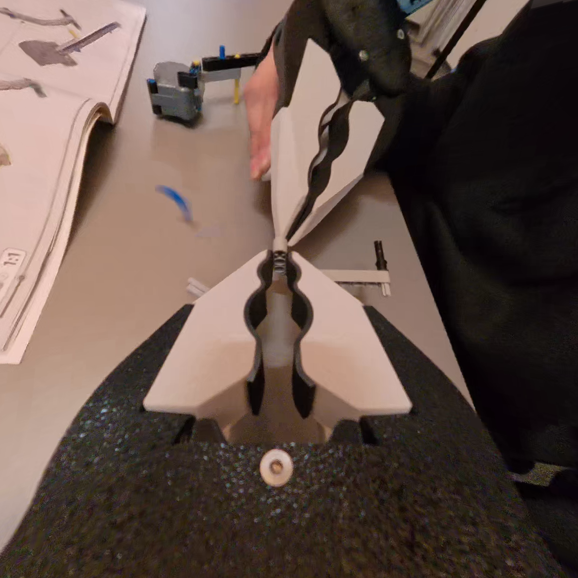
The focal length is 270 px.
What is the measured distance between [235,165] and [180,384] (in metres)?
0.21

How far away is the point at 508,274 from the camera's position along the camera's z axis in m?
0.21

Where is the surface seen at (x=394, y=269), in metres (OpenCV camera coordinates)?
(0.094, -0.018, 0.244)

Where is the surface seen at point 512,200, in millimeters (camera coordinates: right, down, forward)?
(173, -69, 215)

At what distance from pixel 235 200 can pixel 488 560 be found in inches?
8.64

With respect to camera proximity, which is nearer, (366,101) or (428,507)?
(428,507)

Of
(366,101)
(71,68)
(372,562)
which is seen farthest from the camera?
(71,68)

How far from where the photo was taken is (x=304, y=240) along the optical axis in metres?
0.22

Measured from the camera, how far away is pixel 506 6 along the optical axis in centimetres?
240.8

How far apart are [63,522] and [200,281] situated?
0.14m

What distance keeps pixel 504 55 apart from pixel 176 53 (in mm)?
304

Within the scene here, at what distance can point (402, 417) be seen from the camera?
6.5 centimetres

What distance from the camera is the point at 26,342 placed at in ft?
0.43

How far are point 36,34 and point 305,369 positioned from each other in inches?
14.03

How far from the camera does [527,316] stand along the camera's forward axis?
201 millimetres

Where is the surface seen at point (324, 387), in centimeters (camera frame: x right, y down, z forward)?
(0.9, 2.5, 7.0)

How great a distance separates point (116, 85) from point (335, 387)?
0.30 m

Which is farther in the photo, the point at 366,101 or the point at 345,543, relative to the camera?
the point at 366,101

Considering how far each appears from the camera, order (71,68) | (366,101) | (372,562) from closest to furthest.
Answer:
(372,562) → (366,101) → (71,68)

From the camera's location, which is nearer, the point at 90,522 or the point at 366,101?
the point at 90,522

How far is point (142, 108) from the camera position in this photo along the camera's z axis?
22.5 cm

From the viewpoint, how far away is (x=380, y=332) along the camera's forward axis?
0.286 ft

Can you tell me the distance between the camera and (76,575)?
0.04 metres
